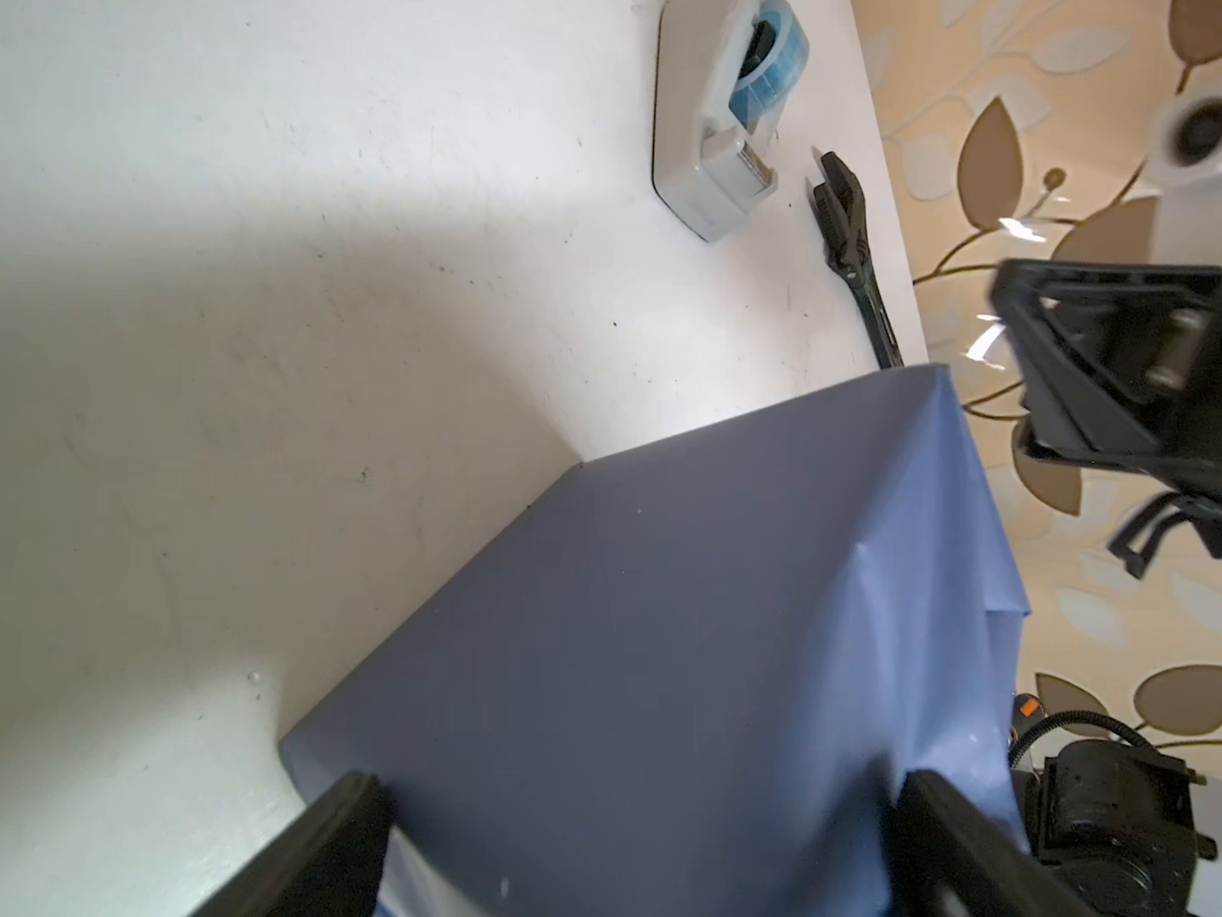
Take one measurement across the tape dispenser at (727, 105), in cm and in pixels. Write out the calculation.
Physical span: about 6.4 cm
Edge pixels: (656, 102), (783, 108)
Span in pixels = sqrt((783 - 656)^2 + (108 - 102)^2) = 127 px
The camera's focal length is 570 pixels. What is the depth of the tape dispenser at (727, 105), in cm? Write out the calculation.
Distance = focal length * physical span / span in pixels = 570 * 6.4 / 127 = 28.7 cm
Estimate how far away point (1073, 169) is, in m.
0.54
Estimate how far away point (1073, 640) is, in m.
0.66
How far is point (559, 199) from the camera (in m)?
0.23
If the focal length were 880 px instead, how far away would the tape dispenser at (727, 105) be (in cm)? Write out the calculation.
Distance = focal length * physical span / span in pixels = 880 * 6.4 / 127 = 44.3 cm
